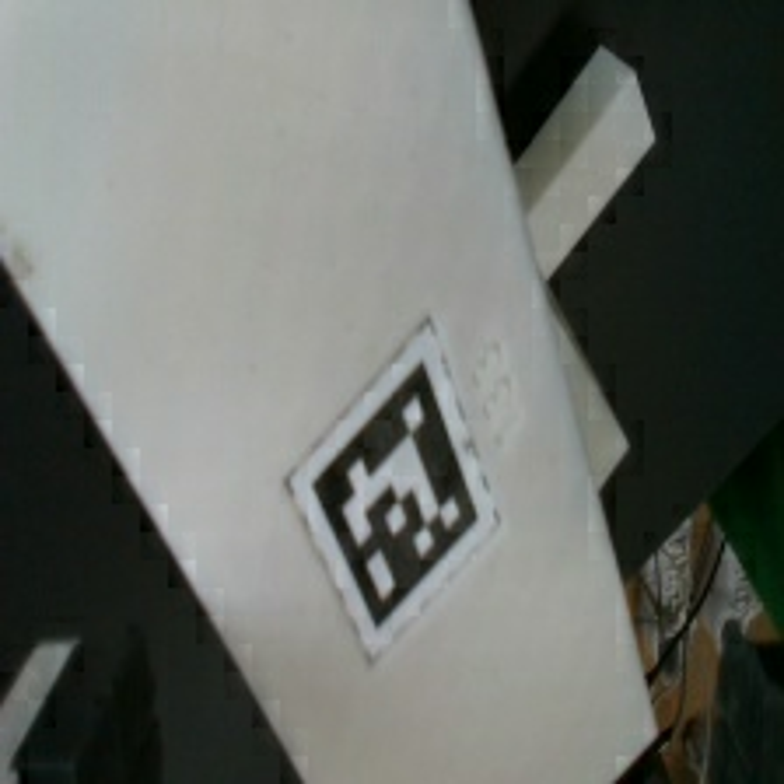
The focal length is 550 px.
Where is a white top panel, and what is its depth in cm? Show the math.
Pixel: (246, 316)
Edges: (108, 441), (556, 329)
Span in the image = sqrt((556 - 108)**2 + (441 - 329)**2) = 462 px
Real span ~ 6.4 cm
Depth = focal length * real span / span in the image = 550 * 6.4 / 462 = 7.6 cm
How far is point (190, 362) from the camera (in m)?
0.07
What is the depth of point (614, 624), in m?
0.10
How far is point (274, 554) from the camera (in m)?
0.09
